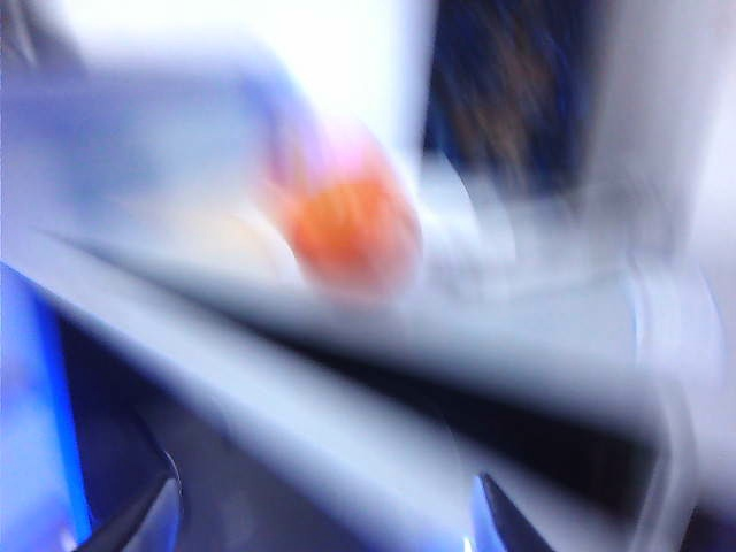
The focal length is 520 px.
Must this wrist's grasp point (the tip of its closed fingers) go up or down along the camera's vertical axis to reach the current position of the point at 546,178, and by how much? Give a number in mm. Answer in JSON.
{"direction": "up", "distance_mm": 160}

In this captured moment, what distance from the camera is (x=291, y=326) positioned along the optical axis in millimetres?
288

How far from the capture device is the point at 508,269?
369mm

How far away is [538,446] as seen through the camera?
0.246 metres

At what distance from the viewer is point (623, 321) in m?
0.310

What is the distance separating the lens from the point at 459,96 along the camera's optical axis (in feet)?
2.268

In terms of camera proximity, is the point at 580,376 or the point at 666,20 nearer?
the point at 580,376

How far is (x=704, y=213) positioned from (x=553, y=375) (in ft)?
1.328

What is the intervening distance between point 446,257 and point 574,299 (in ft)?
0.305

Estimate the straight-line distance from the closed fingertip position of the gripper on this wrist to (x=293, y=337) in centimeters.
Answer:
19.2

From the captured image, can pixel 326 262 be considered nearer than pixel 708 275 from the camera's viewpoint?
Yes

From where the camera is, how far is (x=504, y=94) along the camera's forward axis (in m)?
0.670

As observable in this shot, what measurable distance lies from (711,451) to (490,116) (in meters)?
0.546

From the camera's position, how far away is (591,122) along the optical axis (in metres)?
0.641

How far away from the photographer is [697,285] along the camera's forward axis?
368 millimetres

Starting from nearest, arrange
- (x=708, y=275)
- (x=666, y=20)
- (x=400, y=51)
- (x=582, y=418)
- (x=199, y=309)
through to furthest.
(x=582, y=418), (x=199, y=309), (x=708, y=275), (x=666, y=20), (x=400, y=51)

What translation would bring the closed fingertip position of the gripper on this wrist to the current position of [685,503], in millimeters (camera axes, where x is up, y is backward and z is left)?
(-51, -105, -128)

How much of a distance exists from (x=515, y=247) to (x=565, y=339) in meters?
0.136

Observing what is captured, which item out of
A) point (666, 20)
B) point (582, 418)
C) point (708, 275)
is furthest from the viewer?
point (666, 20)

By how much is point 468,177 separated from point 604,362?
0.481 m

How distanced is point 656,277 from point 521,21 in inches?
16.10

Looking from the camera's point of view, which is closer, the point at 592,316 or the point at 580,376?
the point at 580,376

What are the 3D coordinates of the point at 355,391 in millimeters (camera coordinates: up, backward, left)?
(-61, -271, 10)

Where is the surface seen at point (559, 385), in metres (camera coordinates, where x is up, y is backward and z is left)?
(-0.053, -0.248, -0.087)

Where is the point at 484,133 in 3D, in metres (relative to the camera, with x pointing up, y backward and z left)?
(0.185, -0.691, -0.145)

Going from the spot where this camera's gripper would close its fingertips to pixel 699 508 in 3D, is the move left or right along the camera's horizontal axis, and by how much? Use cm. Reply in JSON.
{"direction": "right", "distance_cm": 13.2}

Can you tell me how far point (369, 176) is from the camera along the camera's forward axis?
301 millimetres
